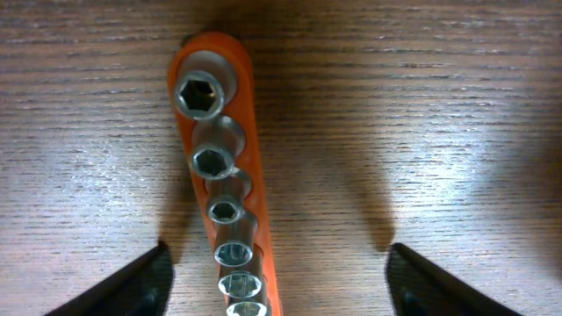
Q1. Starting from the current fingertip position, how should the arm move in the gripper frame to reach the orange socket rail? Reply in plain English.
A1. I'd say 0.012 meters to the left, 0.068 meters up and 0.013 meters back.

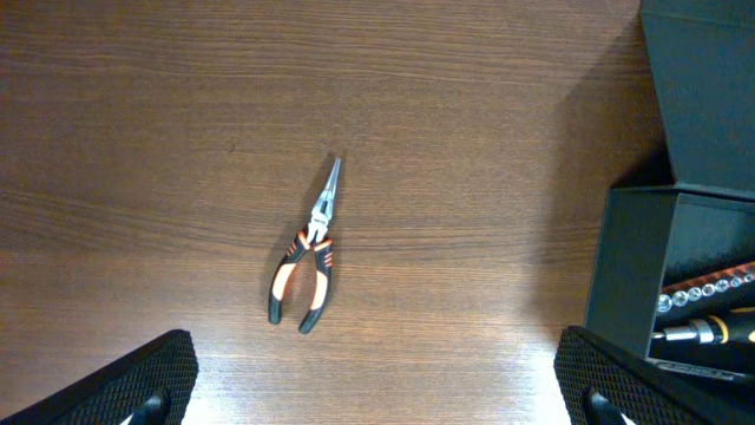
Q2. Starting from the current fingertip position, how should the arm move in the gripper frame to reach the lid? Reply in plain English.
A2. I'd say 0.296 meters to the right, 0.070 meters up and 0.319 meters forward.

